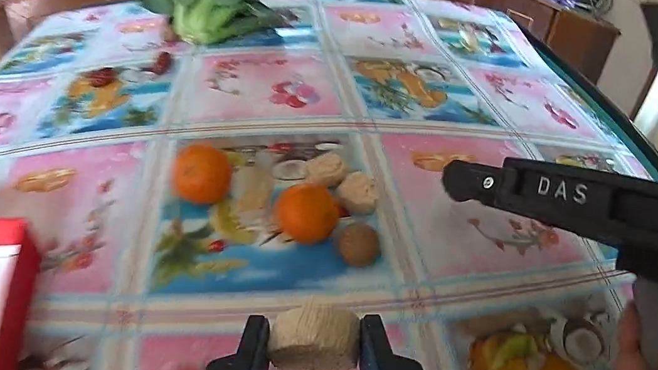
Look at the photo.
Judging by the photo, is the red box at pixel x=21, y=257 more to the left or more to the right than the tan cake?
left

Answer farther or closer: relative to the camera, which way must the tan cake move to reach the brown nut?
farther

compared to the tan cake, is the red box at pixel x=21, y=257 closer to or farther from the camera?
farther

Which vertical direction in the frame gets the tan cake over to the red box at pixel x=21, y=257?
up

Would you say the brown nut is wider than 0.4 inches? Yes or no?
yes

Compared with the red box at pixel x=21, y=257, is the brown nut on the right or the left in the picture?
right

